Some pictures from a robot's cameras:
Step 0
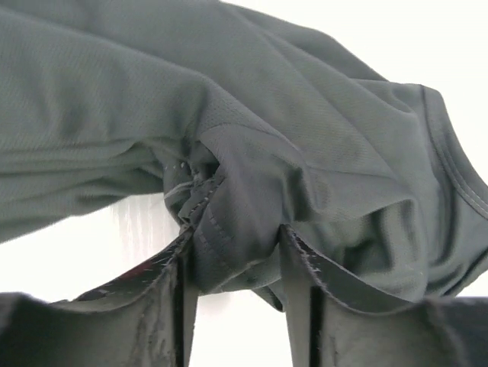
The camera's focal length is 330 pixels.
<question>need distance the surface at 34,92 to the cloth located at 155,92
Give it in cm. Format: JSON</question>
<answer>{"answer_cm": 4.5}</answer>
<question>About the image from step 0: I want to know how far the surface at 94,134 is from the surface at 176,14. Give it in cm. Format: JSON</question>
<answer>{"answer_cm": 6.2}</answer>
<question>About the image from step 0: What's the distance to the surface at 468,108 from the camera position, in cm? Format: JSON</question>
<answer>{"answer_cm": 22.2}</answer>
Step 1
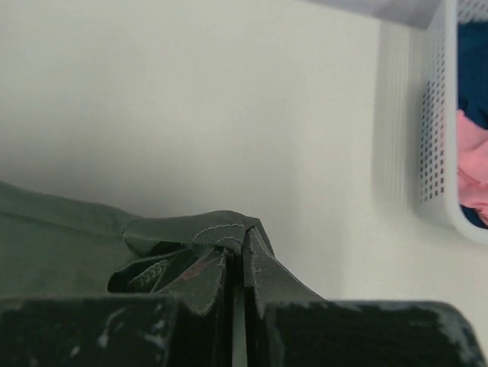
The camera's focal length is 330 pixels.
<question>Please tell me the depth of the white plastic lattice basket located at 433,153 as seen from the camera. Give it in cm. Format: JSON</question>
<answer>{"answer_cm": 37.7}</answer>
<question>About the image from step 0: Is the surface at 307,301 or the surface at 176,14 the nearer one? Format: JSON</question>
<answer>{"answer": "surface at 307,301"}</answer>
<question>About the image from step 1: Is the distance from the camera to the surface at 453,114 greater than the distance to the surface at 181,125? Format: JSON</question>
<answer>{"answer": false}</answer>
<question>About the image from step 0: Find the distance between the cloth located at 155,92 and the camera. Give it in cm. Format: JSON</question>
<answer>{"answer_cm": 13.1}</answer>
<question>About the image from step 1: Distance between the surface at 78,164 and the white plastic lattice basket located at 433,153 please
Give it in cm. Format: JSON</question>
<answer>{"answer_cm": 40.6}</answer>
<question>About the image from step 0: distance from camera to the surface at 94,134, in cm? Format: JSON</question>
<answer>{"answer_cm": 13.3}</answer>
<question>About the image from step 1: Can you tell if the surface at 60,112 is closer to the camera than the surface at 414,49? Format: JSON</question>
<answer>{"answer": true}</answer>
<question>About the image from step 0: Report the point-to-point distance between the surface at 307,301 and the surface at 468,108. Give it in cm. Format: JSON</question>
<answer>{"answer_cm": 21.2}</answer>
